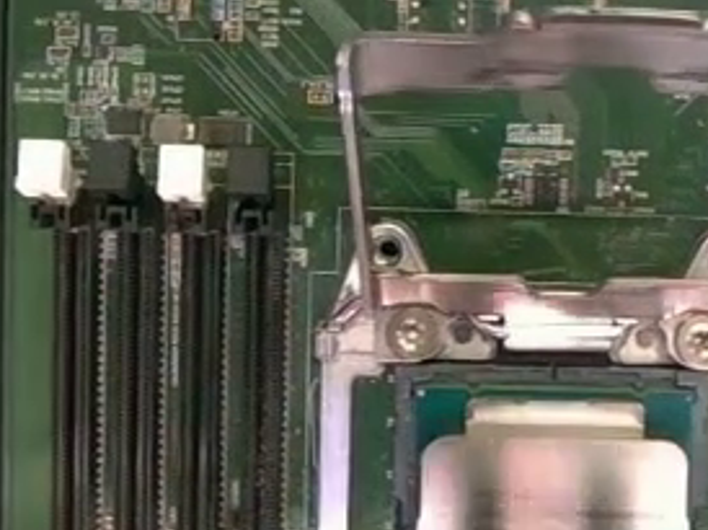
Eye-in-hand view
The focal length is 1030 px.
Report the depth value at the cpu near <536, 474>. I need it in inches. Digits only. 6.4
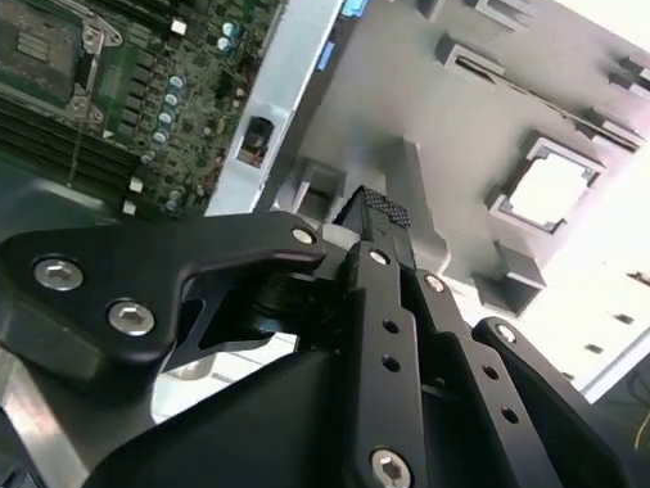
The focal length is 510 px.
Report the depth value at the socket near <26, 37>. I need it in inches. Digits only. 12.7
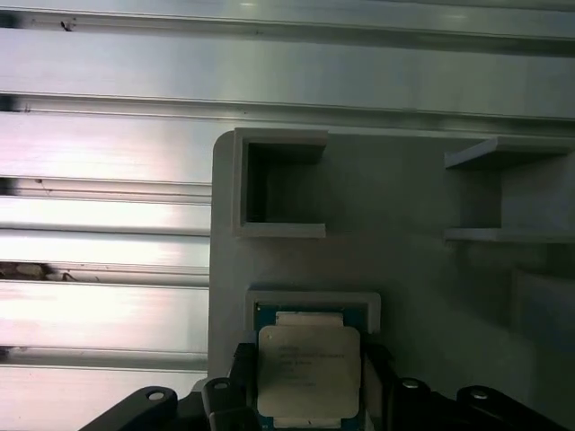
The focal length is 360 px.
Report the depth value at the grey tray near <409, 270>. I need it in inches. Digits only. 6.4
